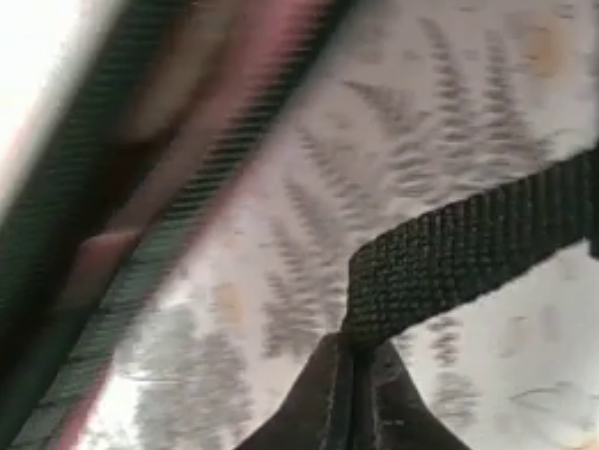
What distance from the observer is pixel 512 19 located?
0.759 ft

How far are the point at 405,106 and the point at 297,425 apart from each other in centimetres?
18.1

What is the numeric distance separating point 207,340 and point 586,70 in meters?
0.22

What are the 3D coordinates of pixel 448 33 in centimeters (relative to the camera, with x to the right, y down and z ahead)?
(4.2, -5.4, 25.2)

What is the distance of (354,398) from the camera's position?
0.11 m

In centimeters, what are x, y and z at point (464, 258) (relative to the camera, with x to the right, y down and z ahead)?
(2.8, 0.6, 14.9)

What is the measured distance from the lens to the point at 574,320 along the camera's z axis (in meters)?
0.22

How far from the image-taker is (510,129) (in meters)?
0.23

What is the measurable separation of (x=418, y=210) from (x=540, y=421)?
7.2 cm

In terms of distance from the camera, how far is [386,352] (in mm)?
132

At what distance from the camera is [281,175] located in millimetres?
329

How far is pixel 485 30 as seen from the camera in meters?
0.24

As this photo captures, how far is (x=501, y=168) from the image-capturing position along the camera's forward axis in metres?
0.23

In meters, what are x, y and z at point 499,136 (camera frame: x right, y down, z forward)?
(0.053, -0.023, 0.237)

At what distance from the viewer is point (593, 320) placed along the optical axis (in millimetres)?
212

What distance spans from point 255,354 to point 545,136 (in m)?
0.16
